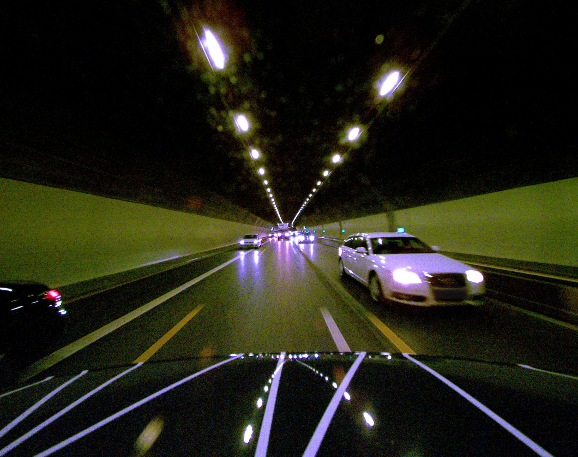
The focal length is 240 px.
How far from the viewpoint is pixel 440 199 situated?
14614 mm

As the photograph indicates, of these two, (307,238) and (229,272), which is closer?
(229,272)

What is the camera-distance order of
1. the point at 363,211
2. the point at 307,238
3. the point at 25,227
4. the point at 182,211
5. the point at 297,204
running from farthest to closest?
the point at 297,204, the point at 307,238, the point at 363,211, the point at 182,211, the point at 25,227

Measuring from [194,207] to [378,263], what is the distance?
14.6 metres

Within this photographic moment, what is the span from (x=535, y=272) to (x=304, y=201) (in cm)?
4275

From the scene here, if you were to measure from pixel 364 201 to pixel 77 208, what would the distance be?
2414cm

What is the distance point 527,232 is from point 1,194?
17.2 metres

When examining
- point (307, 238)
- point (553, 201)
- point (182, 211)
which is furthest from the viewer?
point (307, 238)

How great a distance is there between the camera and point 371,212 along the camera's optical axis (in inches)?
1028

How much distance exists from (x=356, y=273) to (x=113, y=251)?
31.3ft

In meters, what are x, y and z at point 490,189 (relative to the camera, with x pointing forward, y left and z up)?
(11.16, -9.24, 1.76)

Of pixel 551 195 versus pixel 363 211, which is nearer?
pixel 551 195

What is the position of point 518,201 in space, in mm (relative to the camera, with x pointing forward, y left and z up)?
(10028, -9467, 1091)

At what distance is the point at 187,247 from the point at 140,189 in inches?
268

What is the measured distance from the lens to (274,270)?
10.2 metres

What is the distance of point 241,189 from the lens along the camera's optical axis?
24.0 metres

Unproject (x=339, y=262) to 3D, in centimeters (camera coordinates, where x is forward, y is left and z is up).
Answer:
(774, -166, -113)

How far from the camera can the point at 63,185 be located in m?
7.07

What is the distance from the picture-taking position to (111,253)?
9386 mm

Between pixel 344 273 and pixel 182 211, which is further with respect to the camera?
pixel 182 211

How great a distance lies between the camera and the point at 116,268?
9430mm

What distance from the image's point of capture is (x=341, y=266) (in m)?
7.55

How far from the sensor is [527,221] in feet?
32.1
